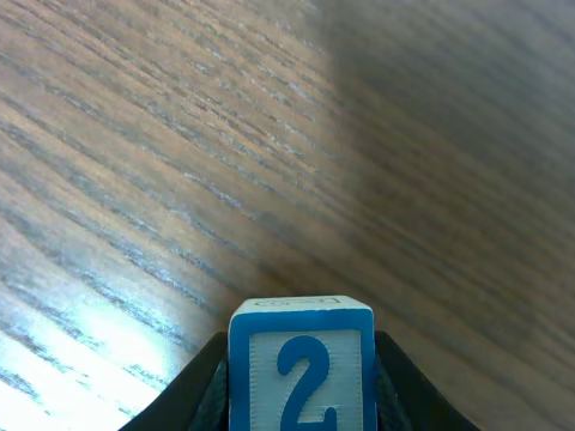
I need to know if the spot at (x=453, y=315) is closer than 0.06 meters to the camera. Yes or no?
no
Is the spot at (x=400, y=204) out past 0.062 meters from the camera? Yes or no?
yes
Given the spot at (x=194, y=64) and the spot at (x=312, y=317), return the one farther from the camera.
spot at (x=194, y=64)
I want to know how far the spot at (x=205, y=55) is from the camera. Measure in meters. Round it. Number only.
0.12
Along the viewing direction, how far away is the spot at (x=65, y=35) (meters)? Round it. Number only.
0.11
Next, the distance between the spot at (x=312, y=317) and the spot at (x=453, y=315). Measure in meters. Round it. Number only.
0.06
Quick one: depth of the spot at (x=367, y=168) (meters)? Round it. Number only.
0.12
